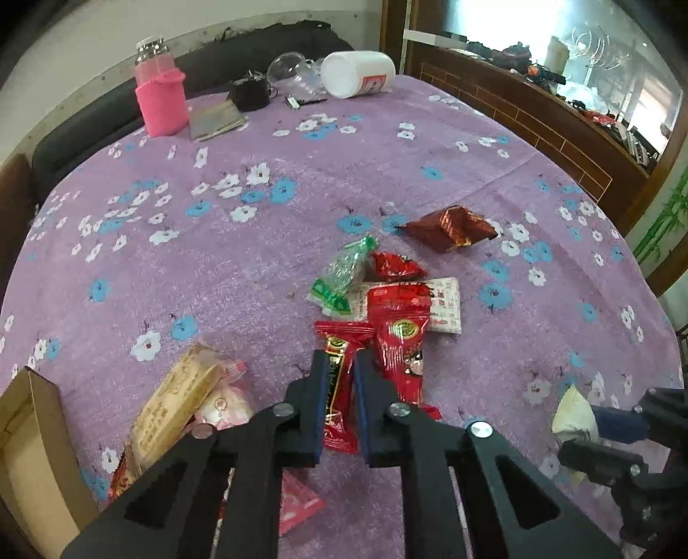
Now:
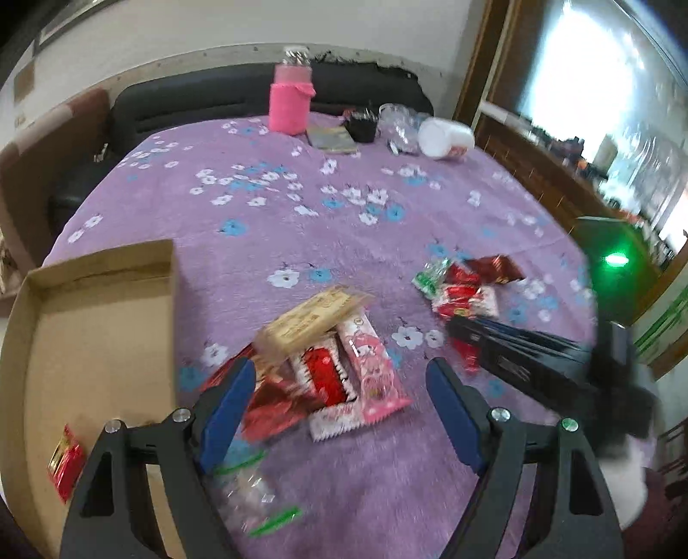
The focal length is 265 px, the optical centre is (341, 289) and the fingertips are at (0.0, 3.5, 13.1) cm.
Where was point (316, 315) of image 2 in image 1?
[165, 409]
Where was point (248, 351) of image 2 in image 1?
[123, 463]
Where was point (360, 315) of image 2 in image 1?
[223, 393]
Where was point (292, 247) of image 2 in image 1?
[151, 295]
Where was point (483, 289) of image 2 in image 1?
[433, 284]
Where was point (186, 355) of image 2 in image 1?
[92, 462]
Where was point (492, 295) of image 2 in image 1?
[450, 290]
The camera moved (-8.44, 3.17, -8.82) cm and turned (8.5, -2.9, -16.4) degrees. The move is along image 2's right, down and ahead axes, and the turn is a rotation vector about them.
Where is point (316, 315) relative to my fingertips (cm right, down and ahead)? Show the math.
Match in image 1: (165, 409)
Lens distortion: too large to triangulate
Depth: about 19.0 cm
Right of the camera = (x - centre x) * depth / focal length = (316 - 341) * 19.0 / 265 = -1.8 cm
Down from the camera = (y - centre y) * depth / focal length = (315 - 289) * 19.0 / 265 = 1.9 cm
Offset = (right, down, depth) - fingertips = (-1.8, 1.9, 19.0) - (0.0, 3.5, 13.1) = (-1.8, -1.6, 5.9) cm
If I closed now, would that point be between the fingertips? no
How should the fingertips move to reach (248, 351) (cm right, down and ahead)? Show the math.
Match in image 1: (123, 463)
Lens distortion: too large to triangulate
Depth: about 17.2 cm
Right of the camera: about -6.4 cm
Down from the camera: about 4.3 cm
Offset = (right, down, depth) - fingertips = (-6.4, 4.3, 17.2) - (0.0, 3.5, 13.1) = (-6.4, 0.8, 4.1) cm
If I closed now, would that point be between the fingertips? no
